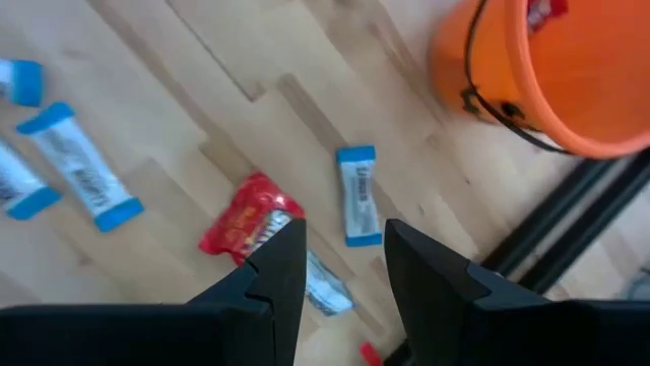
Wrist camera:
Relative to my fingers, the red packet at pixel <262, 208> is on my left.
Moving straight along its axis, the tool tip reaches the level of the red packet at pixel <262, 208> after 6.0 in.
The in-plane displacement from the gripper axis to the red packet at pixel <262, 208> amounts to 2.4 in to the left and 2.5 in down.
